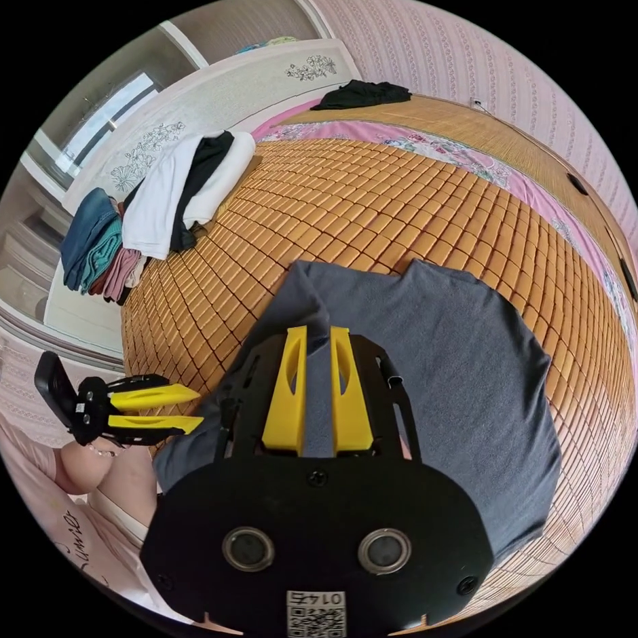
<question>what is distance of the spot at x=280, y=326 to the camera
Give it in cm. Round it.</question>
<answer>roughly 23cm</answer>
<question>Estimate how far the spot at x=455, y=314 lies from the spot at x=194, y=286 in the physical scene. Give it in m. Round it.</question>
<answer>roughly 0.41m</answer>
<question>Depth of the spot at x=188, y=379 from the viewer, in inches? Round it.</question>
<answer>roughly 10in</answer>
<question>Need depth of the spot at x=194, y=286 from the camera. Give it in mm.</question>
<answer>roughly 313mm</answer>
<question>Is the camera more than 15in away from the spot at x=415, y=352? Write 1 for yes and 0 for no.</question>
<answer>0</answer>
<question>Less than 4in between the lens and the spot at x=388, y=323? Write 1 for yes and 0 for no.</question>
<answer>0</answer>
